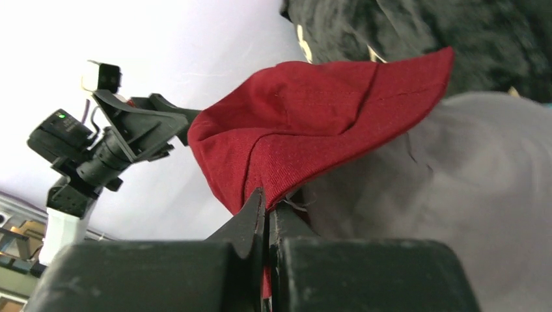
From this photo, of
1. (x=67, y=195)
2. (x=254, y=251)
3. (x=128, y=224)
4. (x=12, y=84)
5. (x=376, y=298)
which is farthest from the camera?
(x=128, y=224)

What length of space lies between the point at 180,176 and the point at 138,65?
0.324 meters

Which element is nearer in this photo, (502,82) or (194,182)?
(502,82)

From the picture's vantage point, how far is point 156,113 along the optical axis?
1.115 ft

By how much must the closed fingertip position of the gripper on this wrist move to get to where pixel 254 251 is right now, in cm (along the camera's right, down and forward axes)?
(-0.1, 0.4, -8.1)

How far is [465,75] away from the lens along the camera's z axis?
370 millimetres

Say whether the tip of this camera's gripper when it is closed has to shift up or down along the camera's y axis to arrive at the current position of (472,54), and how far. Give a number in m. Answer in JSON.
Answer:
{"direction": "up", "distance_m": 0.146}

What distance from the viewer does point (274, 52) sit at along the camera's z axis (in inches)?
30.45

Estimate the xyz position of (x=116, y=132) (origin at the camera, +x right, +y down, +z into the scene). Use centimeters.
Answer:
(-19.0, -3.3, 34.0)

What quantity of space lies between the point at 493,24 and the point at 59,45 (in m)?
0.840

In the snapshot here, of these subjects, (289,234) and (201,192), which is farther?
(201,192)

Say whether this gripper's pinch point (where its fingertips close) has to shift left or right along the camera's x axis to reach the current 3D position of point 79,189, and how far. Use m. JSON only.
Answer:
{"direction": "left", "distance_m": 0.292}

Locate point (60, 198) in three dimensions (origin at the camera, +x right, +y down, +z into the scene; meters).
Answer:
(-0.326, 0.060, 0.428)

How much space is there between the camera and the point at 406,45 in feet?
1.298

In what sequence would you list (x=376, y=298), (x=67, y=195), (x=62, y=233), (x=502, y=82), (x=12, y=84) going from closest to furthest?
(x=376, y=298) → (x=502, y=82) → (x=67, y=195) → (x=62, y=233) → (x=12, y=84)

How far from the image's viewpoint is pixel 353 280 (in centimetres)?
3.1

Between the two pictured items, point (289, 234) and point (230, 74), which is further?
point (230, 74)

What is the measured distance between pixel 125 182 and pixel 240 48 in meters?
0.503

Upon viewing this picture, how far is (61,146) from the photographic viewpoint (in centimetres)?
38.3

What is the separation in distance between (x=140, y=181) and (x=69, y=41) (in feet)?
1.288

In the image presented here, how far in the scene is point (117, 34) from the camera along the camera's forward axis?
682mm

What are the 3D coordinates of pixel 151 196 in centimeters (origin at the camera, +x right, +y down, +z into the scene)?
(-36.6, 11.2, 84.7)

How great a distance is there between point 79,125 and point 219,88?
1.410 ft

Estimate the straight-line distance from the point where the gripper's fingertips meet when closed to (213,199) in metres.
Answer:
0.775

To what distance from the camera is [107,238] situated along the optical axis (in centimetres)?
85.9

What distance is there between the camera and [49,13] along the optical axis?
2.098 feet

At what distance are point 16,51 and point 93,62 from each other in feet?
1.542
